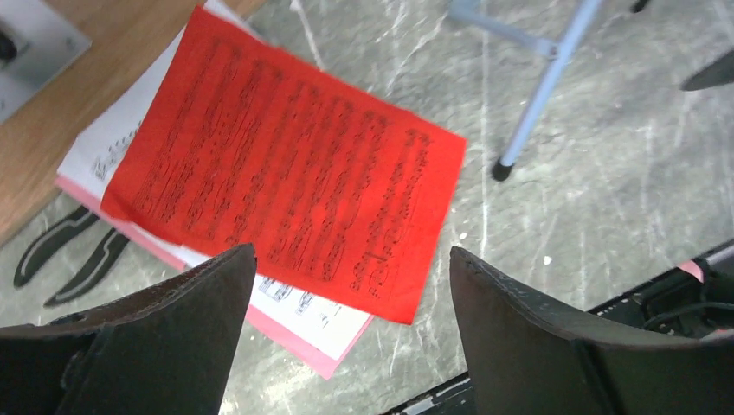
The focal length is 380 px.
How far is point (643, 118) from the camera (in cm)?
46.6
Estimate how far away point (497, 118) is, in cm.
42.0
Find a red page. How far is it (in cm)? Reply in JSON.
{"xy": [276, 162], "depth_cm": 36.0}
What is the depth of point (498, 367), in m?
0.094
